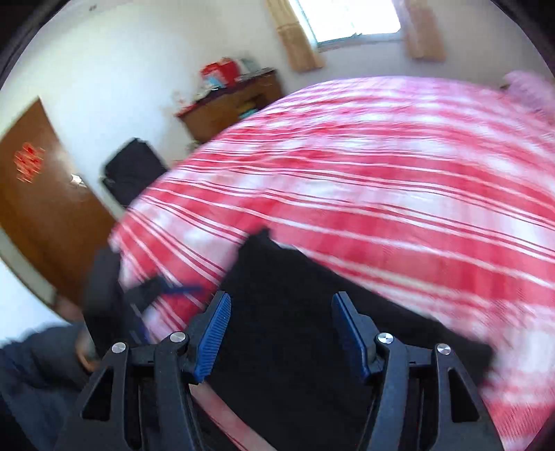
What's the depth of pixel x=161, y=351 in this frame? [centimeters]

6.7 centimeters

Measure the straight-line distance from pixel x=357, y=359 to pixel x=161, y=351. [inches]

3.0 inches

